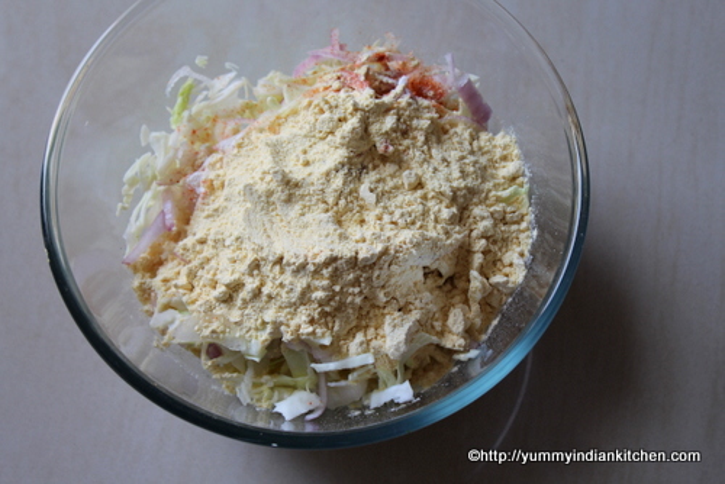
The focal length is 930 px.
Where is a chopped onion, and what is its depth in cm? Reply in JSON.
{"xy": [469, 94], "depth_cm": 35.1}
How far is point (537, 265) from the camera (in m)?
0.335
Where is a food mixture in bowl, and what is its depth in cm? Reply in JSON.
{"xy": [329, 228], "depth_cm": 31.3}
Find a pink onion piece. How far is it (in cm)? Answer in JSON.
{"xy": [148, 238], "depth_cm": 33.9}
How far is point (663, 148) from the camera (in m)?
0.386
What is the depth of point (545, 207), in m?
0.344
